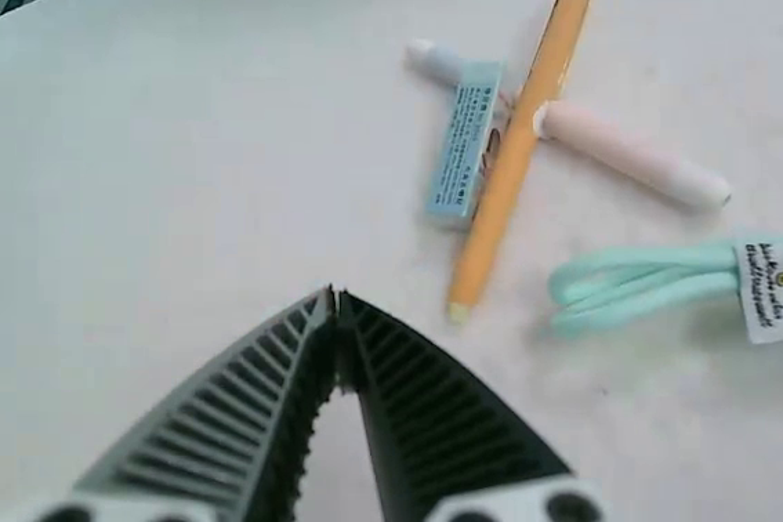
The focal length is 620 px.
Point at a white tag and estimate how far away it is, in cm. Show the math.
Location: (774, 269)
Edges: (774, 242), (774, 341)
Size in the image = 341 − 242 = 99 px
True size ≈ 2.2 cm
Depth = focal length × true size ÷ size in the image = 620 × 2.2 ÷ 99 = 13.8 cm
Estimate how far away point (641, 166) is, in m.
0.19
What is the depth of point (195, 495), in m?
0.08
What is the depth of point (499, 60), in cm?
24.1
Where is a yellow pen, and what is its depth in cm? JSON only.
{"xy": [558, 42], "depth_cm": 21.7}
